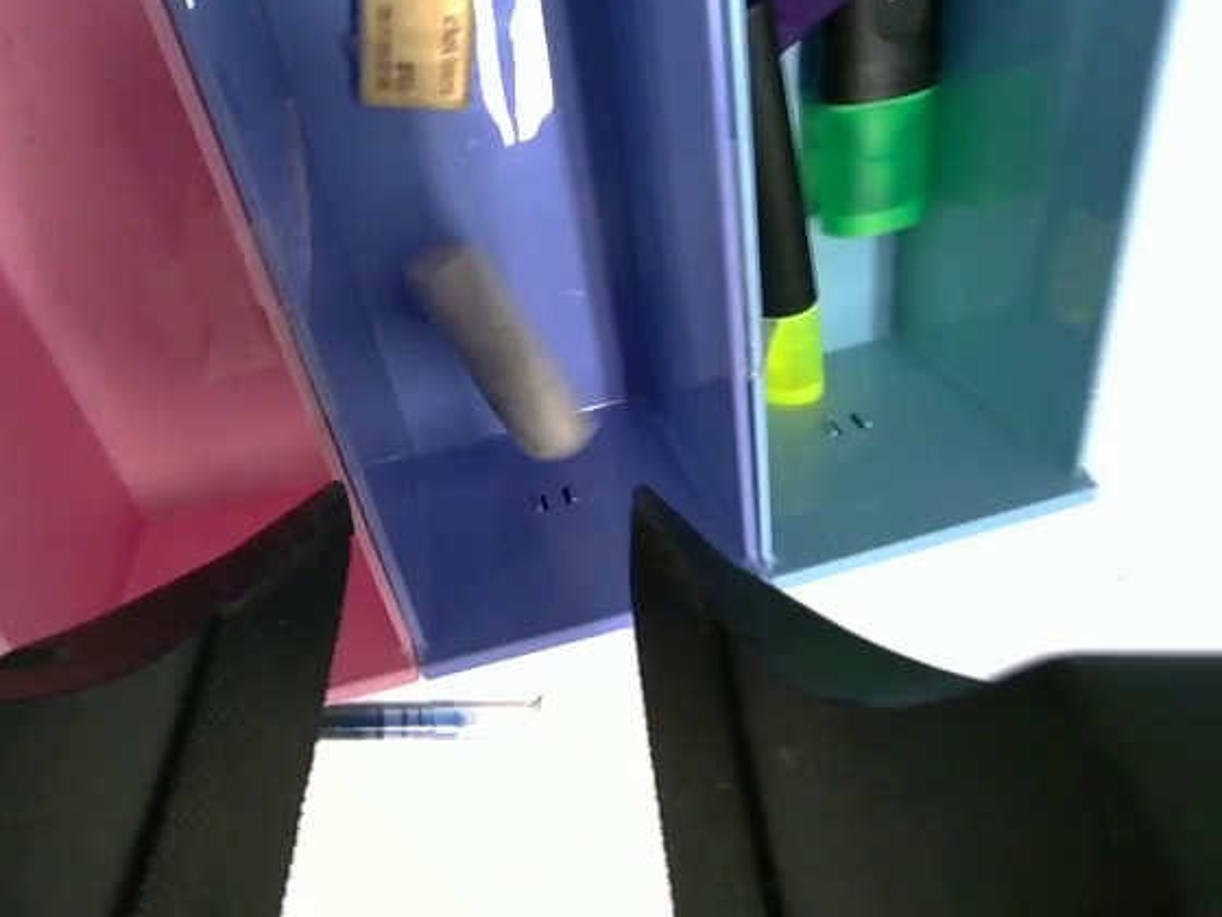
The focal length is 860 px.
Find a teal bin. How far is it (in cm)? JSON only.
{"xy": [1004, 306], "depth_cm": 19.3}
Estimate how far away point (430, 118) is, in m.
0.19
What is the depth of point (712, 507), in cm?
19.3
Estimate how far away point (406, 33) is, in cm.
16.8
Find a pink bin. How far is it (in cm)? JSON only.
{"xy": [22, 239], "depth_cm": 18.8}
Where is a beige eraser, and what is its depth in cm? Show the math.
Location: (417, 42)
Edges: (359, 16), (472, 19)
Size in the image = √((472 − 359)² + (19 − 16)²) = 113 px
True size ≈ 2.2 cm
Distance from the camera = focal length × true size / size in the image = 860 × 2.2 / 113 = 16.7 cm
